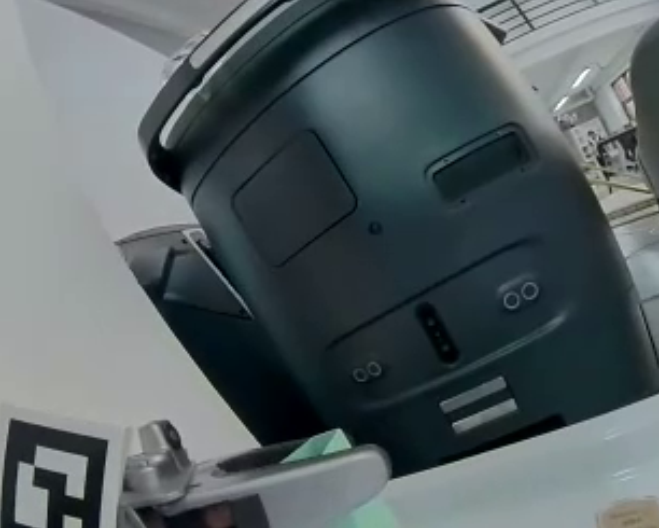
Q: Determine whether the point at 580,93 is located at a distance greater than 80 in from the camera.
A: Yep.
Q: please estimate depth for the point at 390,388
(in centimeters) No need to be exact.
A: Its depth is about 43 cm.
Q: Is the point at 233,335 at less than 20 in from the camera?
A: Nope.
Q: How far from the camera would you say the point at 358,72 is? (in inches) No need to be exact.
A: 16 in from the camera.
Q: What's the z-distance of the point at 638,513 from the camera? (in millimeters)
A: It's 86 mm away.
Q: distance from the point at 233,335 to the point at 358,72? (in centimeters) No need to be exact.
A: I get 61 cm.
